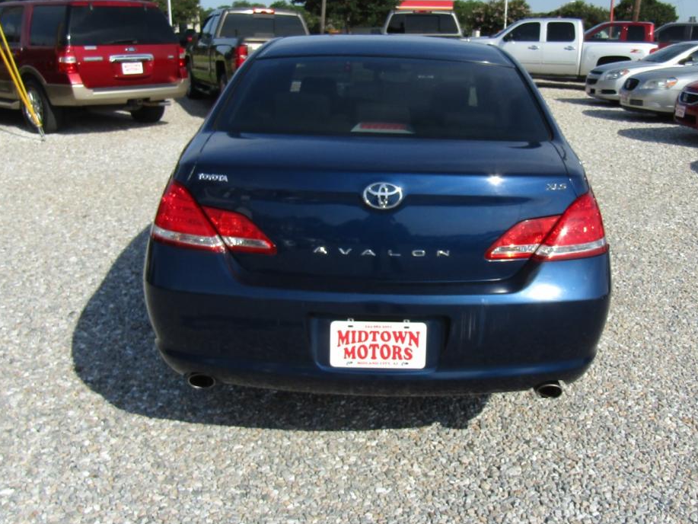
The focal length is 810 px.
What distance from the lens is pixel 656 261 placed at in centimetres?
565

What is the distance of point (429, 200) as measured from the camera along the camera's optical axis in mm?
2722

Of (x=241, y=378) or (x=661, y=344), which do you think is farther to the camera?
(x=661, y=344)

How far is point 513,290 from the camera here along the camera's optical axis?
2.76 meters

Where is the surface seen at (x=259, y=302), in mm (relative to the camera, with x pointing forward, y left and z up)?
(2788, 303, -137)

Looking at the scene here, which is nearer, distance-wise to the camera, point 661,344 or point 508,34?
point 661,344

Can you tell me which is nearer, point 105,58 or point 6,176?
point 6,176

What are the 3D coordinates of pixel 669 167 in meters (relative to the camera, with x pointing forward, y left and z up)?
(9.39, -3.80, 1.12)

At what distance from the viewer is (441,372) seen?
2.81 meters

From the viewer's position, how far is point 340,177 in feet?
9.04

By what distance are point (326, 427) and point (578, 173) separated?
1.46 m

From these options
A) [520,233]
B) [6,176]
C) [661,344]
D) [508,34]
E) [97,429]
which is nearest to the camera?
[520,233]

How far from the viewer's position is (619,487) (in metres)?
2.95

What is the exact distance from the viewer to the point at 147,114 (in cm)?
1300

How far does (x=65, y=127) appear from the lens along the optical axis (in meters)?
11.9

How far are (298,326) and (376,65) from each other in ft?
4.69

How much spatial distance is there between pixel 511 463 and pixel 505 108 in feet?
4.82

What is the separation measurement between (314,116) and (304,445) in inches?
52.6

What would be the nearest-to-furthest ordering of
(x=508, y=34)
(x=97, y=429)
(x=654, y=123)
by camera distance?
(x=97, y=429) → (x=654, y=123) → (x=508, y=34)

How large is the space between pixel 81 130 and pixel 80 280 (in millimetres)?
7337

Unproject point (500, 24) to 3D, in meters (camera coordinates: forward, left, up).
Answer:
(63.08, -11.97, 18.74)

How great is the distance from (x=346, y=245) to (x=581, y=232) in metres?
0.84

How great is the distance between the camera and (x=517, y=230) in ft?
9.06
